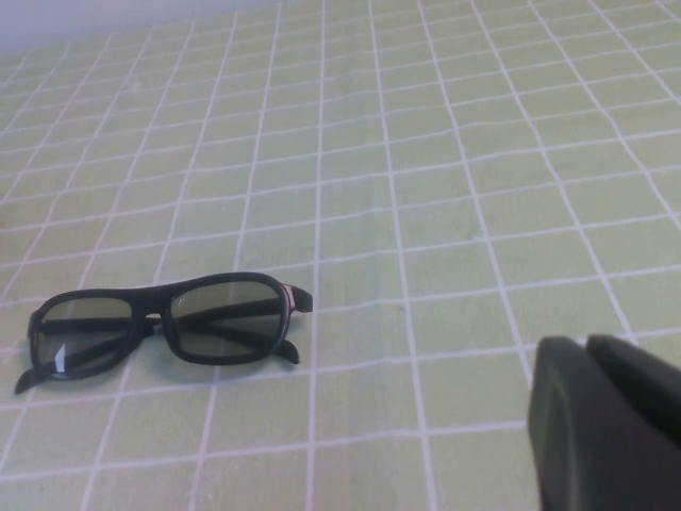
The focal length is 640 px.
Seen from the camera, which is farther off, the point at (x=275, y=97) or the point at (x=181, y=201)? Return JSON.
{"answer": "point at (x=275, y=97)"}

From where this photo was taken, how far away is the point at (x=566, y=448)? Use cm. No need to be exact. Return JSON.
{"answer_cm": 7}

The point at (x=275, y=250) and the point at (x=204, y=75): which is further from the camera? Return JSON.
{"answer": "point at (x=204, y=75)"}

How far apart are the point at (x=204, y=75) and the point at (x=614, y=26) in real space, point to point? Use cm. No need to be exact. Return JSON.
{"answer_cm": 36}

